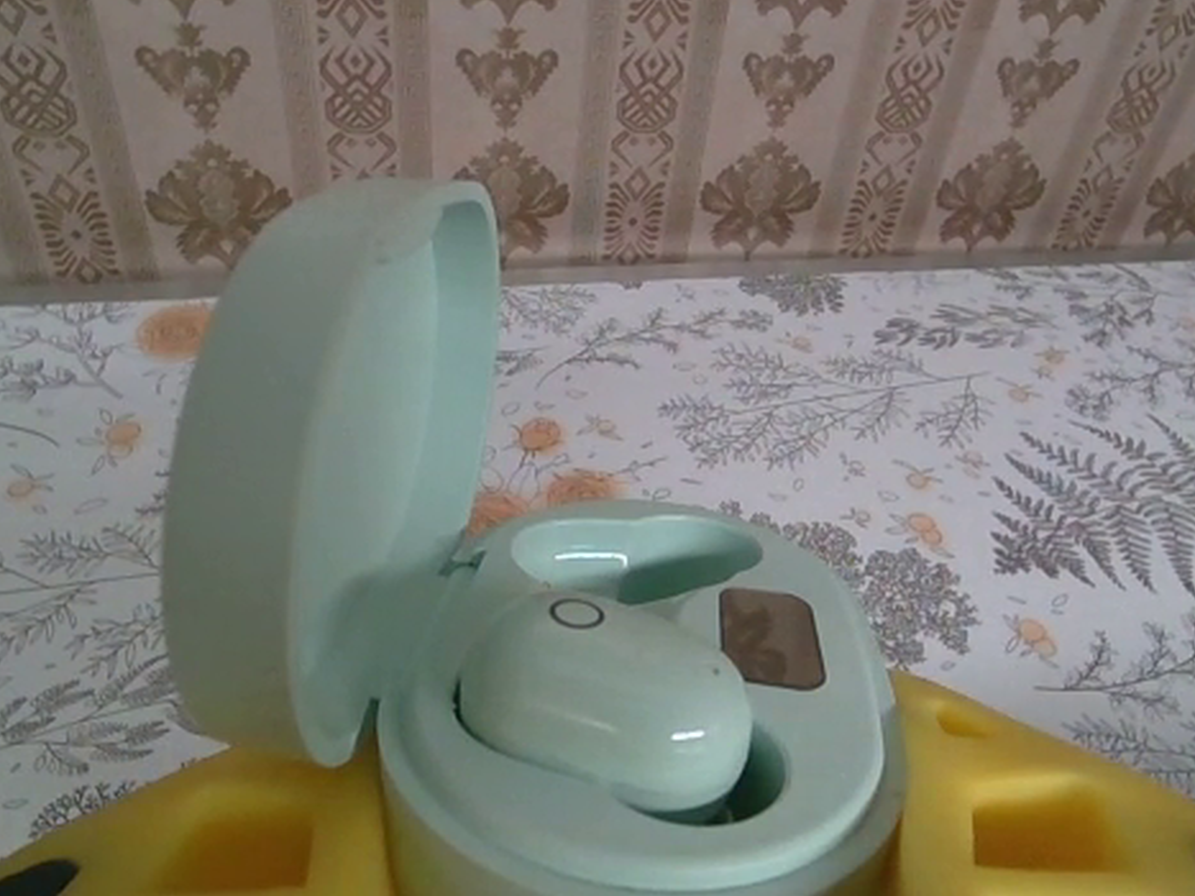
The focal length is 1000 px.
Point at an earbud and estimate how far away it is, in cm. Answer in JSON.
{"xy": [584, 687], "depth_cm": 6.6}
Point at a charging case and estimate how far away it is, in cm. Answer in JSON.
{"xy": [328, 592], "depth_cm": 7.9}
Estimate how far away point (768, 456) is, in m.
0.437
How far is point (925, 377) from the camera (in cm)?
48.8
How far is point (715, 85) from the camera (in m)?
0.503
